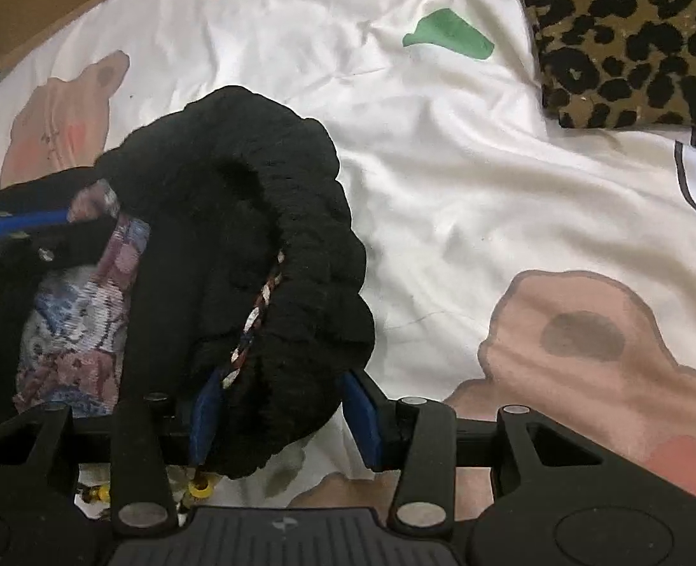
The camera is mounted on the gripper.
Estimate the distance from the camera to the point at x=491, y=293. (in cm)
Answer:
20
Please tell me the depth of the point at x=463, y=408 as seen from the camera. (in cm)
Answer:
19
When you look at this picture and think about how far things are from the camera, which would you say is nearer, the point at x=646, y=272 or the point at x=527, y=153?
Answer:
point at x=646, y=272
